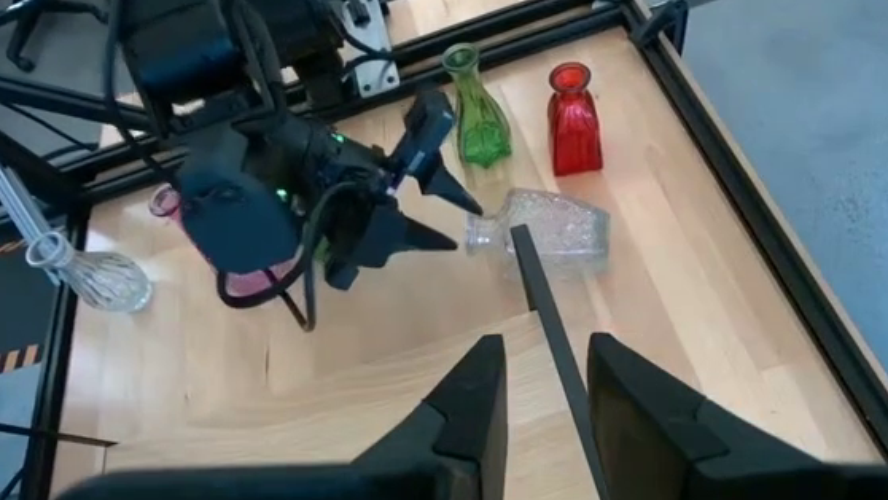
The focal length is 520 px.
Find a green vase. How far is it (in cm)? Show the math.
Location: (484, 132)
Edge pixels: (467, 44), (488, 166)
Apparent size = sqrt((488 - 467)^2 + (166 - 44)^2) = 124 px
Real size: about 12.7 cm
Depth = focal length * real size / apparent size = 520 * 12.7 / 124 = 53.3 cm
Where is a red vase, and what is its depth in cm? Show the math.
Location: (576, 155)
Edge pixels: (568, 62), (578, 172)
Apparent size = sqrt((578 - 568)^2 + (172 - 62)^2) = 110 px
Real size: about 11.3 cm
Depth = focal length * real size / apparent size = 520 * 11.3 / 110 = 53.4 cm
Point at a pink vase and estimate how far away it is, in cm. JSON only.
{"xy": [163, 206], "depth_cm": 43.8}
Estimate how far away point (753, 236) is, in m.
0.48
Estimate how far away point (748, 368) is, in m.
0.43
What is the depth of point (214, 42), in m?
0.30
